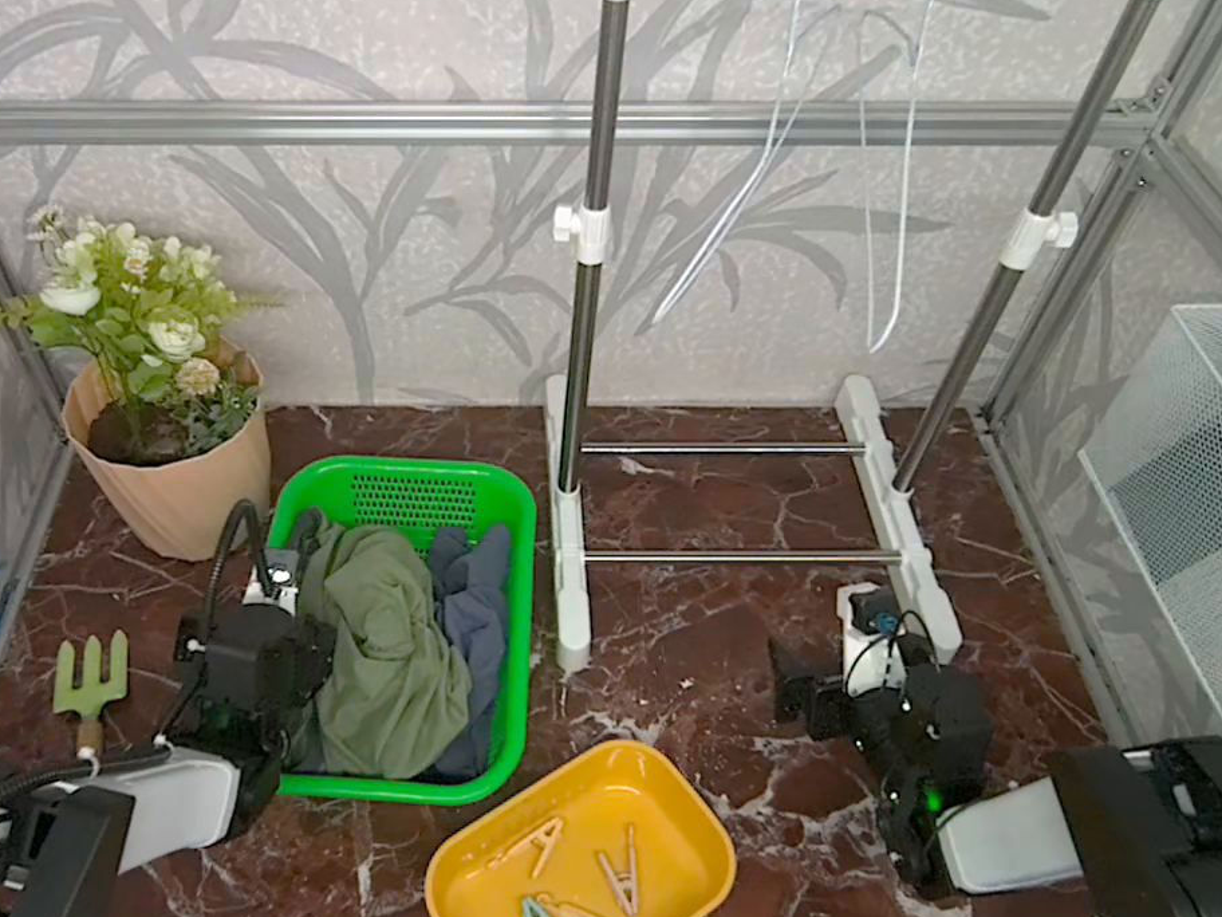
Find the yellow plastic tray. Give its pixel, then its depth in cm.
(583, 869), 86.4 cm
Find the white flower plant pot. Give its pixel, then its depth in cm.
(165, 398), 99.5 cm
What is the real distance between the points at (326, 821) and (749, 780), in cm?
39.7
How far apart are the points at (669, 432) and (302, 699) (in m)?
0.58
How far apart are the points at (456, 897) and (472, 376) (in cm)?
63.8
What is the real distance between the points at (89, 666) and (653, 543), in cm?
61.3
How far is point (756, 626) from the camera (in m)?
1.04
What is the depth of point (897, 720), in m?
0.76
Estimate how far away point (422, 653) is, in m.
0.87
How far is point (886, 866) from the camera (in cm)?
87.5
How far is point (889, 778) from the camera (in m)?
0.78
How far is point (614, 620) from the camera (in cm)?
103.8
